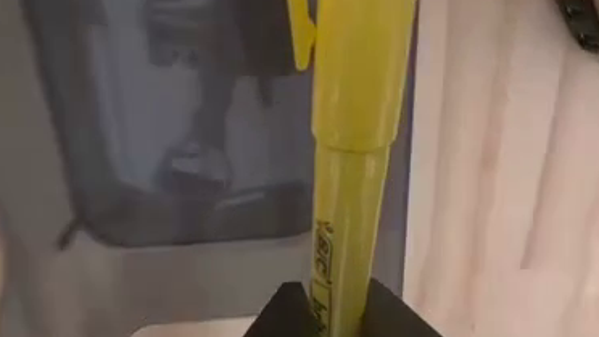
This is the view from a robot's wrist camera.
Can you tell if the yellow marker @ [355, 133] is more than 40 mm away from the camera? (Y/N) Y
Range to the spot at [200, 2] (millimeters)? 208
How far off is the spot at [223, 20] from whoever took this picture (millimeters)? 211
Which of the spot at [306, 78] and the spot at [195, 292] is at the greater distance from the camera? spot at [195, 292]
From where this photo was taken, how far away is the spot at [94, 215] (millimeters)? 237
